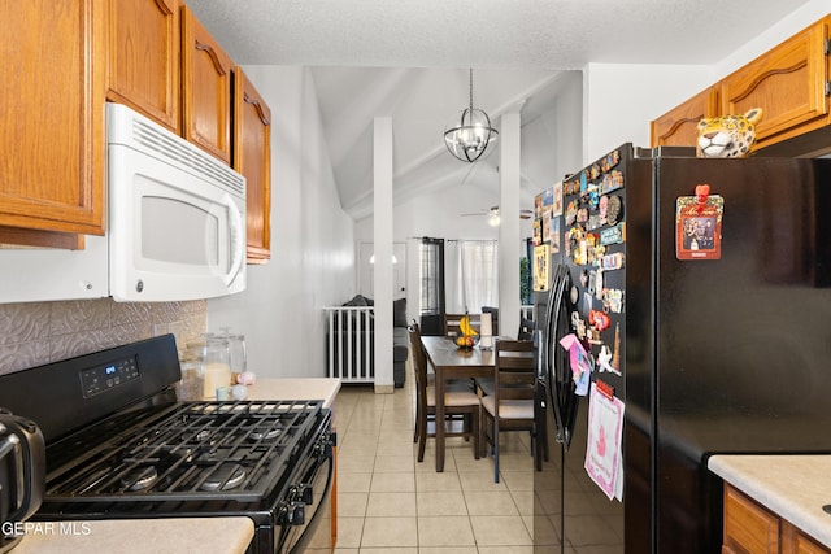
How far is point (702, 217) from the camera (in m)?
1.282
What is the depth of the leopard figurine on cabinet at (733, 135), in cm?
135.8
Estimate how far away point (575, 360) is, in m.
1.621
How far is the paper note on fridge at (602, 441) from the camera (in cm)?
143.2
